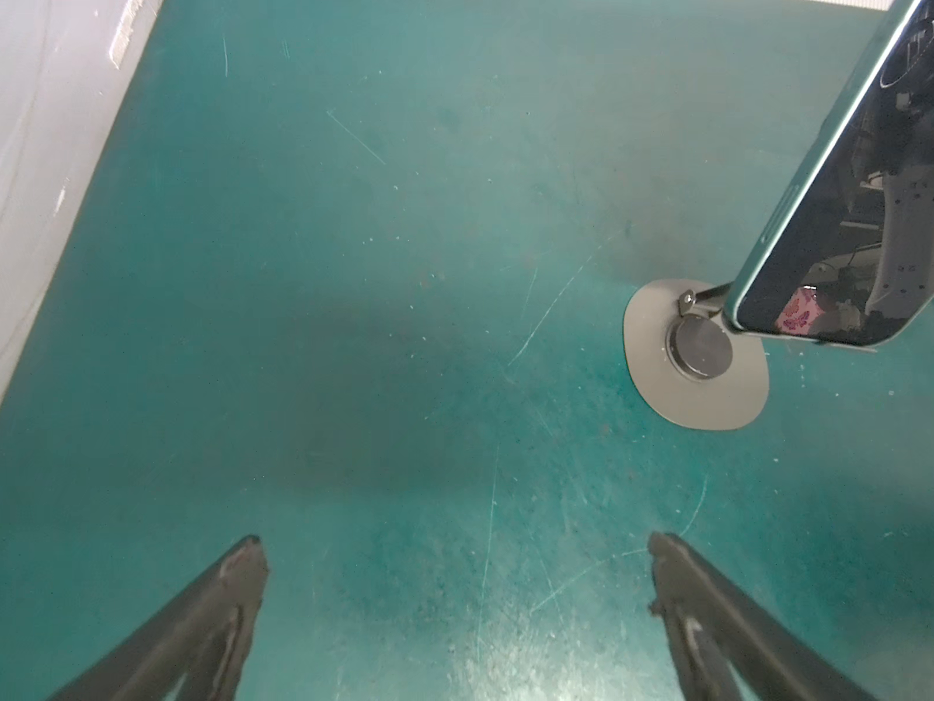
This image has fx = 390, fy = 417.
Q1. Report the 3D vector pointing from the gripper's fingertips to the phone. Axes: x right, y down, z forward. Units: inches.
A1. (5.8, -3.9, 1.3)

